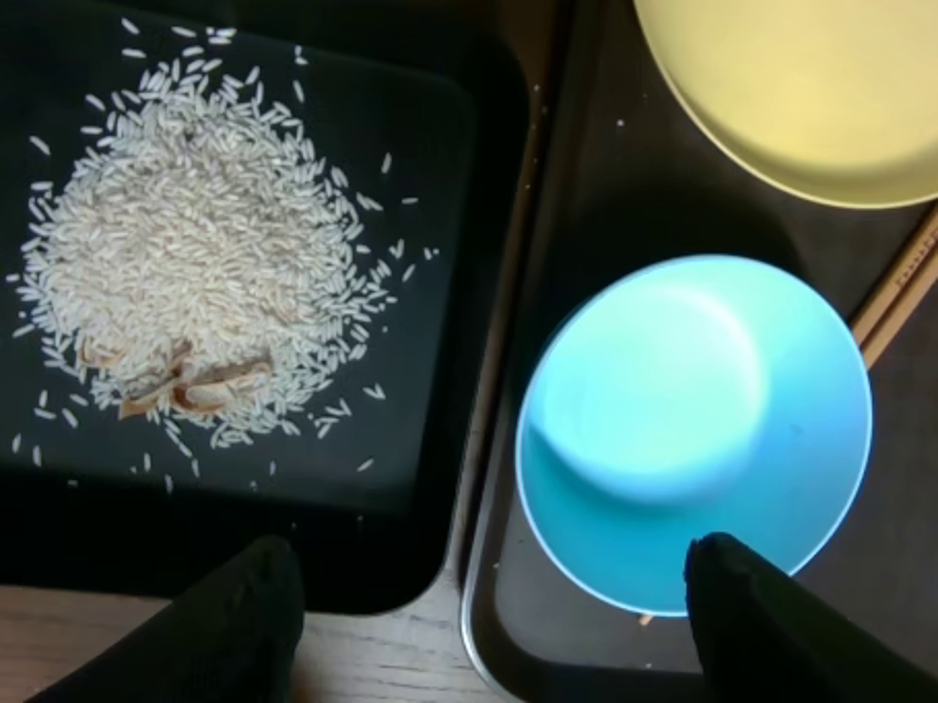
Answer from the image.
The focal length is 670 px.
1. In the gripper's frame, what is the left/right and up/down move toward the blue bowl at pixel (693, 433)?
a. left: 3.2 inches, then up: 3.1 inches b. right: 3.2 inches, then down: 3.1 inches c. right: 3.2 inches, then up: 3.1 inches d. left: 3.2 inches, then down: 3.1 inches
b. right: 3.2 inches, then down: 3.1 inches
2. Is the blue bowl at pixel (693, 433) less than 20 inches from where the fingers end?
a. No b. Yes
b. Yes
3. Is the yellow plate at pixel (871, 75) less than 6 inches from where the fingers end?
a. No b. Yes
a. No
